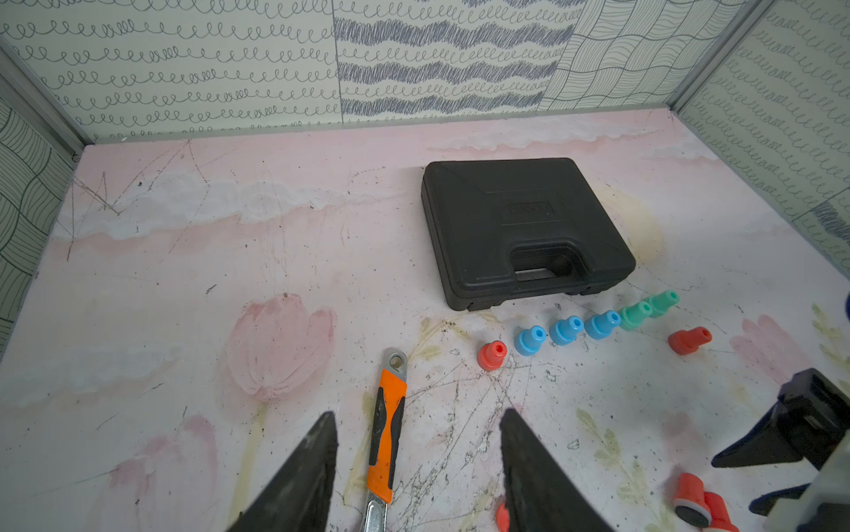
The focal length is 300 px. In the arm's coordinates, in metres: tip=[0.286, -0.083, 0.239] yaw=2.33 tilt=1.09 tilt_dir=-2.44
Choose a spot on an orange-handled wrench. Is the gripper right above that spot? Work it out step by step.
Orange-handled wrench: at (386, 437)
Going straight down, the gripper lands at: (392, 465)
Gap right in the image ≈ -0.008 m
Gap up in the image ≈ 0.020 m
Image right, in the arm's axes = (cos(yaw), sin(yaw)) = (cos(2.33), sin(2.33)) = (-0.688, 0.725)
Image up, in the arm's axes = (-sin(yaw), cos(yaw)) = (-0.725, -0.688)
Move = gap right × image right + gap up × image up = -0.008 × (-0.688, 0.725) + 0.020 × (-0.725, -0.688) = (-0.009, -0.020) m
Target = tip + move = (0.286, -0.083) + (-0.009, -0.020) = (0.277, -0.103) m
Length of the move = √((-0.009)² + (-0.020)²) = 0.022 m
Lined up (within 0.02 m)? 0.022 ≥ 0.02, so no
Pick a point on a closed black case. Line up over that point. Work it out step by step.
Closed black case: at (523, 224)
Going straight down, the gripper lands at: (392, 465)
Gap right in the image ≈ 0.144 m
Gap up in the image ≈ 0.227 m
Image right, in the arm's axes = (cos(yaw), sin(yaw)) = (cos(2.33), sin(2.33)) = (-0.688, 0.725)
Image up, in the arm's axes = (-sin(yaw), cos(yaw)) = (-0.725, -0.688)
Move = gap right × image right + gap up × image up = 0.144 × (-0.688, 0.725) + 0.227 × (-0.725, -0.688) = (-0.264, -0.052) m
Target = tip + move = (0.286, -0.083) + (-0.264, -0.052) = (0.022, -0.135) m
Length of the move = √((-0.264)² + (-0.052)²) = 0.269 m
Lined up to begin with (within 0.02 m)? 0.269 ≥ 0.02, so no
